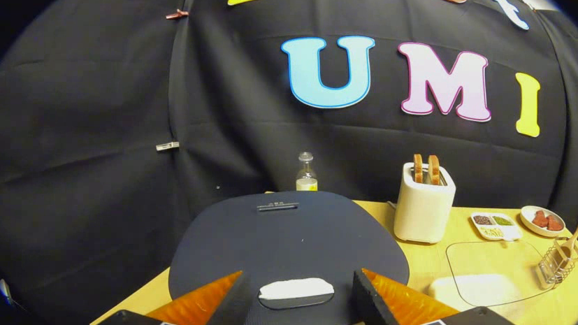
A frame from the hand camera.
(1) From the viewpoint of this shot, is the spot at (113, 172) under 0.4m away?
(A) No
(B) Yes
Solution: A
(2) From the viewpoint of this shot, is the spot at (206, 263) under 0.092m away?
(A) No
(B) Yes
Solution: A
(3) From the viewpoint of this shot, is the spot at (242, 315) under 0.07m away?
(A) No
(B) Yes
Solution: A
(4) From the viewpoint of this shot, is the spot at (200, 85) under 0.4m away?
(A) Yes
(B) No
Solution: B
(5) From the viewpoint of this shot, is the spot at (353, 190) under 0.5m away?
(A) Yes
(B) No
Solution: B
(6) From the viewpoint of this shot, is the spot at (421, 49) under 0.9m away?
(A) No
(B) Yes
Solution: B
